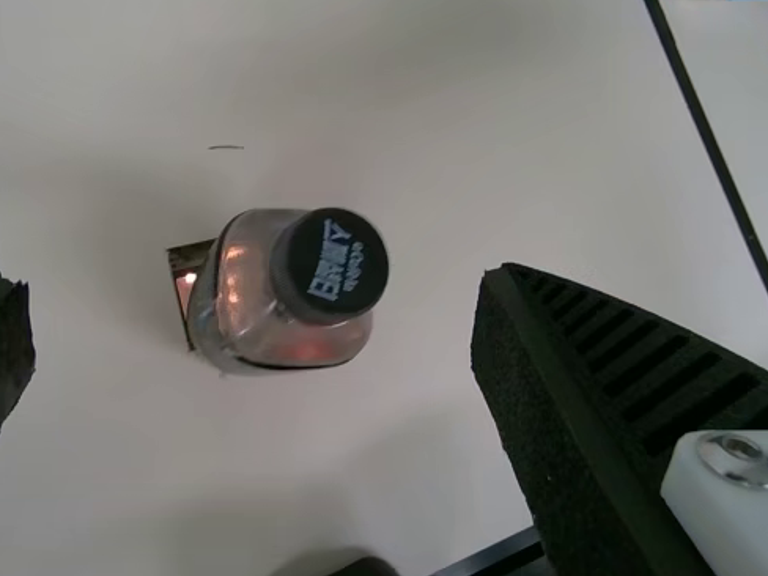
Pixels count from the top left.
the cap aperture needed (millimeters): 41
distance from the cap at [328, 260] to the bottle at [288, 287] (millimeters): 16
depth at the bottle (millimeters): 203
depth at the cap (millimeters): 207
